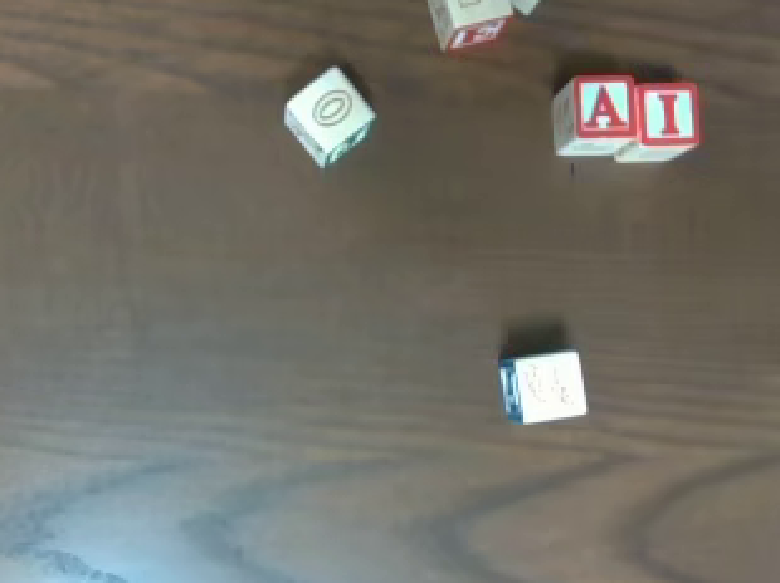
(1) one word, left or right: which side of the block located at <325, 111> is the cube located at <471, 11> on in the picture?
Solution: right
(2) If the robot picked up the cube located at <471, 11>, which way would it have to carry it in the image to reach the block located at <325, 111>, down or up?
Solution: down
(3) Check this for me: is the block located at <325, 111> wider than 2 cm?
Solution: Yes
